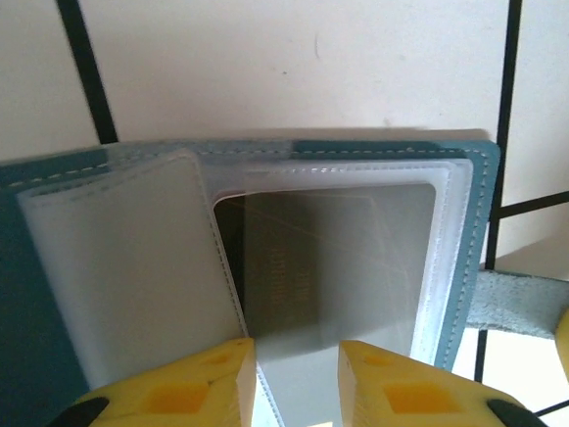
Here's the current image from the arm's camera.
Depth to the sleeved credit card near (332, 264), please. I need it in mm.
98 millimeters
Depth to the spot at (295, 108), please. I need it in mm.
89 millimeters
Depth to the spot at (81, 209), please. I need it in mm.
78 millimeters
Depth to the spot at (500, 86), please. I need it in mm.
101 millimeters
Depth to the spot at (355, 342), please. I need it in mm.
87 millimeters
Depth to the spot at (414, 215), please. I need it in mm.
105 millimeters
